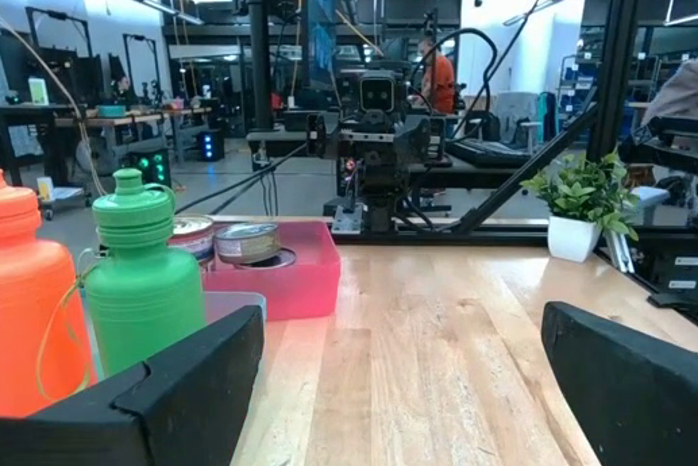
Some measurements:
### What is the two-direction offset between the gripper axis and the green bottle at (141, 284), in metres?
It's 0.15 m left and 0.06 m down in the gripper's frame.

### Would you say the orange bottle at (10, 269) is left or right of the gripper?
Left.

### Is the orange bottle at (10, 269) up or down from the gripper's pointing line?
Shift down.

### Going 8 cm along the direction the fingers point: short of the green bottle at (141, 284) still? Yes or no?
Yes

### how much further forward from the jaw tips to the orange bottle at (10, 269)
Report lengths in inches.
Approximately 7 in.

